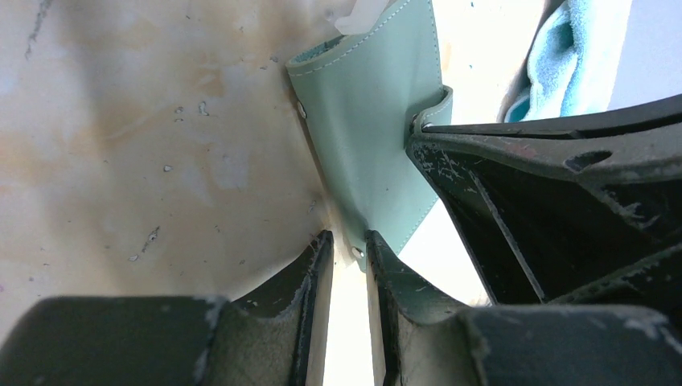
Is the light blue towel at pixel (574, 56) on the gripper's right or left side? Tell me briefly. Right, judging by the image.
Robot, how far forward along the tool axis is the light blue towel from your fingertips? Tell me briefly. 0.199 m forward.
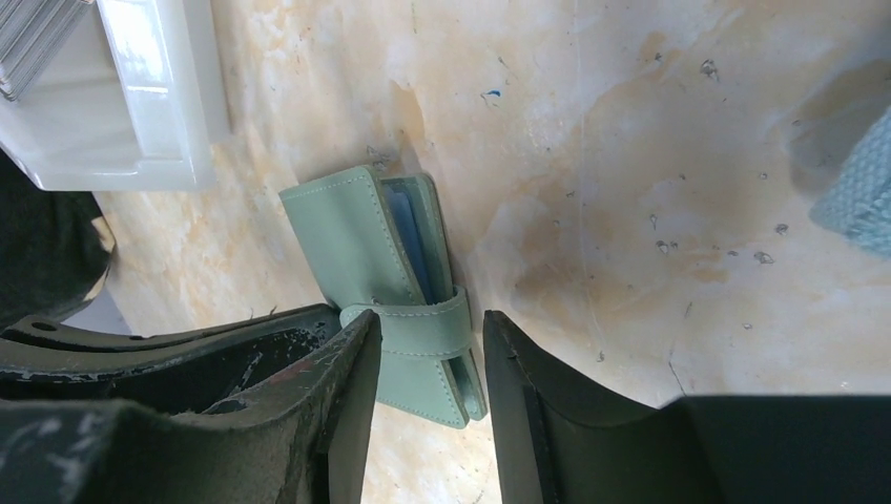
Is the card holder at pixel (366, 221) on the gripper's right or left side? Tell me briefly. Left, judging by the image.
Robot, how far forward along the tool axis is the card holder from your fingertips? Tell me briefly. 0.029 m forward.
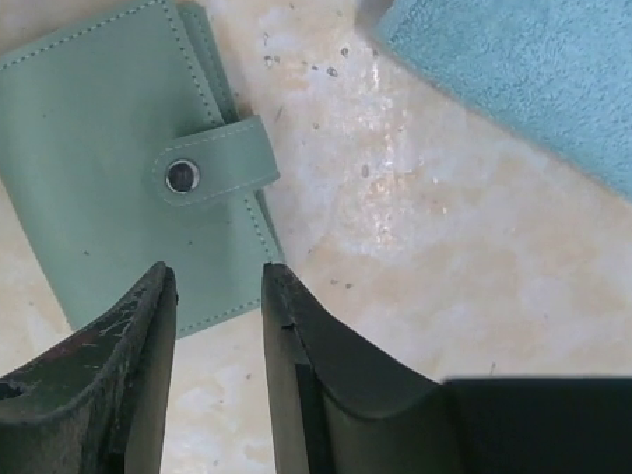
Is the light blue towel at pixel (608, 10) on the gripper's right or left side? Tell me briefly. Right, judging by the image.
Robot, how far forward along the tool axis is the light blue towel from your fingertips? Tell me briefly. 0.077 m forward.
